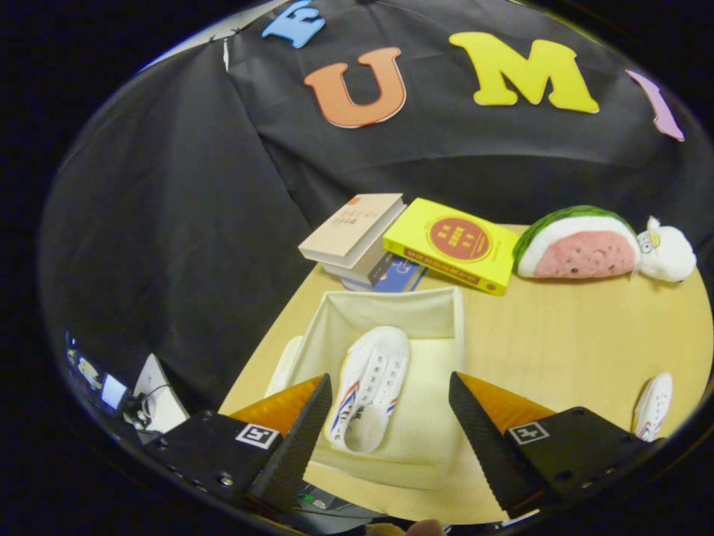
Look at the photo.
Please tell me the depth of the point at 456,166 as seen from the camera. (in cm) Roughly is fine.
Estimated at 59 cm.

Which would the camera see as farther away: the point at 294,361 or the point at 485,191?
That would be the point at 485,191.

What's the depth to the point at 330,229, in cm? Roughly is fine.
Looks like 61 cm.

Estimate the camera's range to the point at 596,268. (in cm) Roughly is fine.
Depth: 29 cm.

Length of the straight line joining the point at 456,166 and the point at 596,268, in cm? Roughly is fine.
Approximately 49 cm.

What's the distance to the point at 433,404 from the camera position, in cm? Roughly is fine.
I'd say 29 cm.

How distant is the point at 433,404 from the point at 330,229, in cm? Roughly is fine.
My estimate is 51 cm.

Please determine how far apart the point at 294,361 and the point at 485,191 are. (in cm) Roughly is fine.
That's roughly 68 cm.

